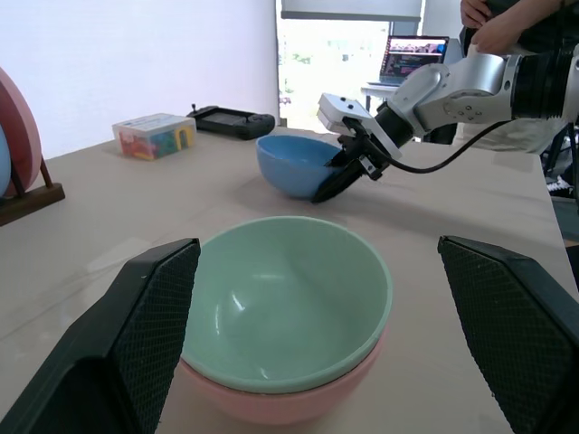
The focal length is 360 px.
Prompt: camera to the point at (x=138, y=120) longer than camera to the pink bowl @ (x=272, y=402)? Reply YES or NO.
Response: YES

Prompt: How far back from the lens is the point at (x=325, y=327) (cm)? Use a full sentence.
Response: In this image, the depth of the point at (x=325, y=327) is roughly 25.5 centimetres.

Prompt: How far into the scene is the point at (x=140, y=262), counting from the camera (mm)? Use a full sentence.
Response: The point at (x=140, y=262) lies at roughly 78 millimetres from the camera.

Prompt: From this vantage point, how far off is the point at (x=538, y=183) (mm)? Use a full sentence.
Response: From the viewpoint of this photo, the point at (x=538, y=183) is 519 millimetres away.

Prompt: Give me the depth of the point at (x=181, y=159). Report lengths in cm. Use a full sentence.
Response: From where the picture was taken, the point at (x=181, y=159) is about 65.1 centimetres away.

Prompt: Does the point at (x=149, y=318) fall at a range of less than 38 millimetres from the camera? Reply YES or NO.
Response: NO

